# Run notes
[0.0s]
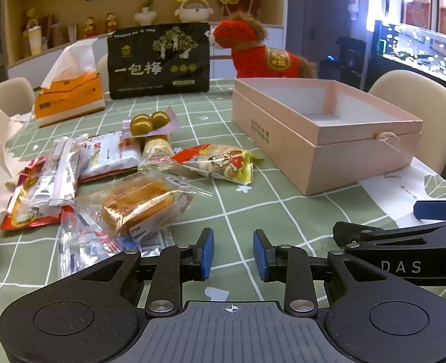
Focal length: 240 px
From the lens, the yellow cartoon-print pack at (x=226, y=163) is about 8.8 inches away.
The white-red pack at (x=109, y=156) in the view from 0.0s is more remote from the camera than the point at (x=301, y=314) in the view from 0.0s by 7.3 inches.
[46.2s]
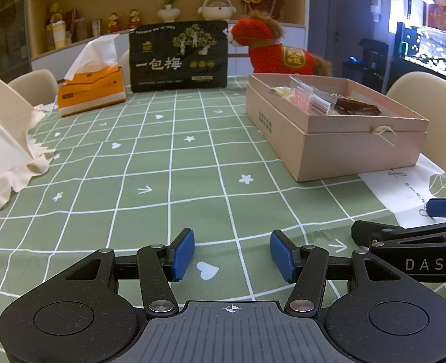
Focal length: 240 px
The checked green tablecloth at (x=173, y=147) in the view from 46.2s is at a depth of 11.2 inches.
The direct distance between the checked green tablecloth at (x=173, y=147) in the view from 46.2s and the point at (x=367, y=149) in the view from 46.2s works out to 8.7 inches.
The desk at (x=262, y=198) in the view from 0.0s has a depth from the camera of 8.2 inches.
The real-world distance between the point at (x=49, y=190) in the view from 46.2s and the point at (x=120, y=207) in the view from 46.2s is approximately 4.2 inches.
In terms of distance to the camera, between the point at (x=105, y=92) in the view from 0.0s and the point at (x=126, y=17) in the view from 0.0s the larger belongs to the point at (x=126, y=17) in the view from 0.0s.
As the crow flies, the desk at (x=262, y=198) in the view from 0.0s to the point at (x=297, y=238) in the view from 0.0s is 2.1 inches.
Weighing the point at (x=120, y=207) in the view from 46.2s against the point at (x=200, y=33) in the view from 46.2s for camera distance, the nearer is the point at (x=120, y=207) in the view from 46.2s.
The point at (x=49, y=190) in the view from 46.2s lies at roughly 8.5 inches from the camera.
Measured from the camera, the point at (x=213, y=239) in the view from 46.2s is 6.7 inches away.
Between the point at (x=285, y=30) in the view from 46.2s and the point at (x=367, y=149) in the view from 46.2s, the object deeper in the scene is the point at (x=285, y=30) in the view from 46.2s.
